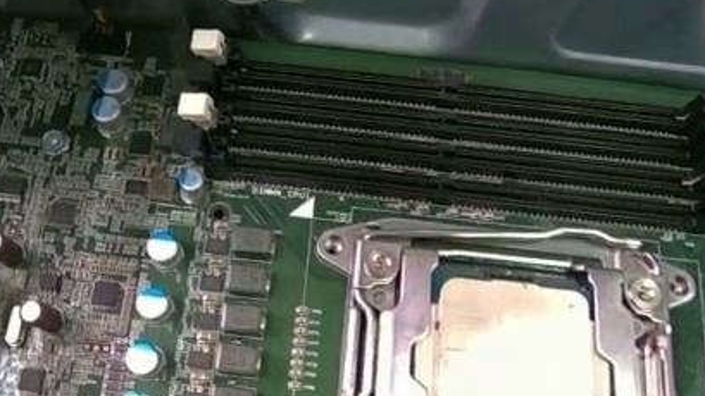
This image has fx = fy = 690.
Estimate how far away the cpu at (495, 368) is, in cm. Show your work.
Real size ≈ 4.7 cm
Edges: (415, 357), (601, 383)
Apparent size = √((601 - 415)² + (383 - 357)²) = 188 px
Depth = focal length · real size / apparent size = 690 · 4.7 / 188 = 17.2 cm
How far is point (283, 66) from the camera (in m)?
0.205
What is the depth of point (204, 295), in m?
0.183
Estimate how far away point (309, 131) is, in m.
0.197
